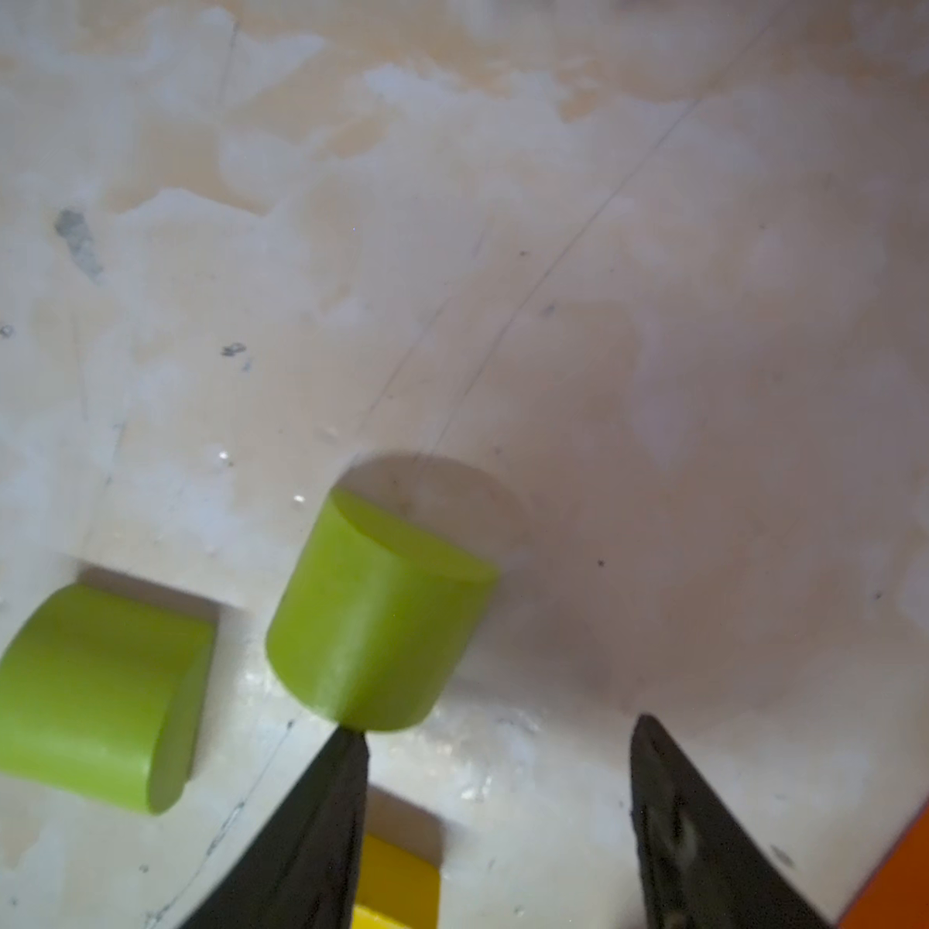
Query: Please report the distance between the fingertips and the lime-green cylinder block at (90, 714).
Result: 69 mm
